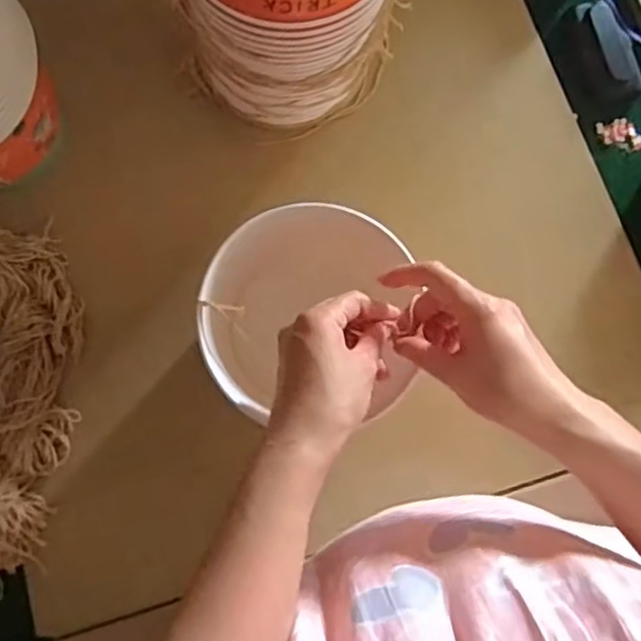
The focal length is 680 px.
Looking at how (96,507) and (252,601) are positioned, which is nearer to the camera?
(252,601)

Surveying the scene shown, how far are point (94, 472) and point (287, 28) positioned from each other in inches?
15.74

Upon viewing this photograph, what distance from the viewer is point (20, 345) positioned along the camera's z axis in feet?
1.87

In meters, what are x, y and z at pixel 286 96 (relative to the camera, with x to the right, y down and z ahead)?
(-0.029, -0.191, 0.556)

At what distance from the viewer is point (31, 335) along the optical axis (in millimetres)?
572

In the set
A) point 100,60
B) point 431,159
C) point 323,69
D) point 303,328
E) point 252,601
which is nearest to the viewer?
point 252,601

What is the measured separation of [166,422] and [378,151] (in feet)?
1.05

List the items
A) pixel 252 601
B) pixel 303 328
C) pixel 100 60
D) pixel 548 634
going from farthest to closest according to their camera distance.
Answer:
pixel 100 60, pixel 303 328, pixel 252 601, pixel 548 634

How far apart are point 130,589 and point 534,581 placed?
34.9cm

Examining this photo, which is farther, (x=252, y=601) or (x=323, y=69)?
(x=323, y=69)

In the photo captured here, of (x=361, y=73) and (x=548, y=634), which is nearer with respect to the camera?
(x=548, y=634)

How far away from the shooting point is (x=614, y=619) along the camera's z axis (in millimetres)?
345

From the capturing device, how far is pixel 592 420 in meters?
0.41

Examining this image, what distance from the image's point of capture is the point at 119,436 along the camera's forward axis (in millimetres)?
597

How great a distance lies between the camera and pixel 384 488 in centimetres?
62.2

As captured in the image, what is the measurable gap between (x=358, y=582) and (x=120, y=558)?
0.868 ft

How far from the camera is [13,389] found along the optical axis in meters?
0.57

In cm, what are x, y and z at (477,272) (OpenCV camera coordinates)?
(14.7, -4.9, 65.9)

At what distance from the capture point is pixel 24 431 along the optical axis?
57.4cm

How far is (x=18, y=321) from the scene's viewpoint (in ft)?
1.90

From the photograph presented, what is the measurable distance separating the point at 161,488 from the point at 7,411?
0.479 ft

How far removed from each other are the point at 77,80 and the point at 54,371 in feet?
0.86

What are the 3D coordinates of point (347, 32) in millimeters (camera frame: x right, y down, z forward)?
(20, -215, 483)
